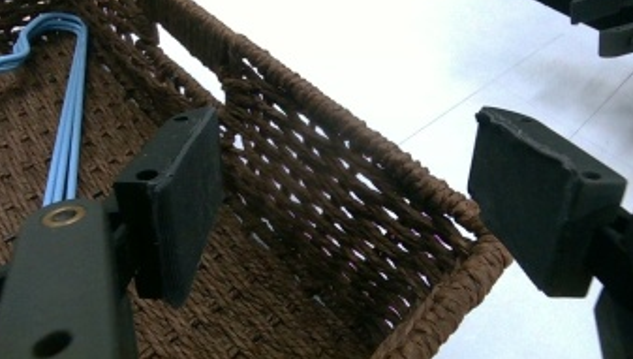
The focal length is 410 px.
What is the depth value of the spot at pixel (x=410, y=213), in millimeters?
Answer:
around 153 millimeters
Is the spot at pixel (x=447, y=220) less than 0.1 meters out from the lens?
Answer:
no
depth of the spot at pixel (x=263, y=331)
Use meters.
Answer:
around 0.214 meters
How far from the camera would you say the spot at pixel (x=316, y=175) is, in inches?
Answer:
around 7.3 inches
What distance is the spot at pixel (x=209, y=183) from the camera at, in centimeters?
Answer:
around 9.9 centimeters
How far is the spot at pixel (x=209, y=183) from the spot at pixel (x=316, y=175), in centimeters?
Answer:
around 9.1 centimeters
